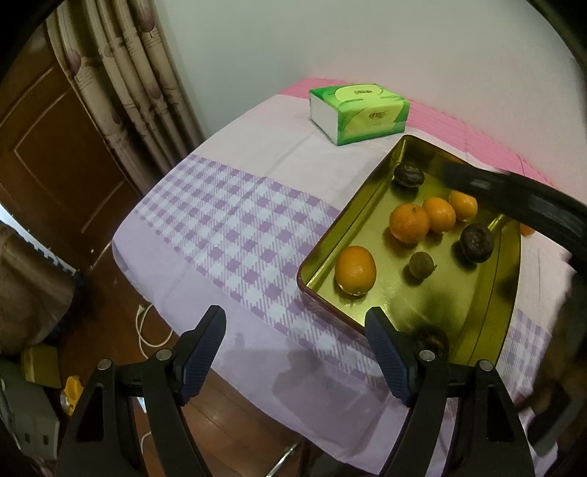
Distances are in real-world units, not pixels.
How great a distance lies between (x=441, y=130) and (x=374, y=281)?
356 mm

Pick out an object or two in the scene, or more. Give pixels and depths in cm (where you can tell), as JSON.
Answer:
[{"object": "green tissue box", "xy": [357, 112], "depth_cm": 25.6}, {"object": "curtain", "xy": [128, 84]}, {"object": "gold metal tray", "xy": [510, 257]}]

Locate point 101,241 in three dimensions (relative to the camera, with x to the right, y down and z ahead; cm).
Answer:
(-105.2, -3.5, 90.0)

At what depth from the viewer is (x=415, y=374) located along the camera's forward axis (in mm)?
63

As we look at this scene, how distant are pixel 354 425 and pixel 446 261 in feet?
0.590

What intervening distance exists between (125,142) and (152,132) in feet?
0.442

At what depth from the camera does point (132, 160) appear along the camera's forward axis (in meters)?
0.747

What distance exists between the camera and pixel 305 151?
0.297 m

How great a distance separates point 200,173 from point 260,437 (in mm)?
732

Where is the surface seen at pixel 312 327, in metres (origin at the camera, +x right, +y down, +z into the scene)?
(0.015, 0.067, 0.183)

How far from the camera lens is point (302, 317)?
0.188 metres

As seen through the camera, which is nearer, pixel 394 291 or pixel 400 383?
pixel 400 383

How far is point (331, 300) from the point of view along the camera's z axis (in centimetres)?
19.2

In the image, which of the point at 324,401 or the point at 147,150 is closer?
the point at 324,401

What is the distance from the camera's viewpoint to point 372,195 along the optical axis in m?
0.231

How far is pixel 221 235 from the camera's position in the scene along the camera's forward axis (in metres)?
0.239

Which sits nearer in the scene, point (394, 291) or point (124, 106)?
point (394, 291)

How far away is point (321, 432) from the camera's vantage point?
0.452ft
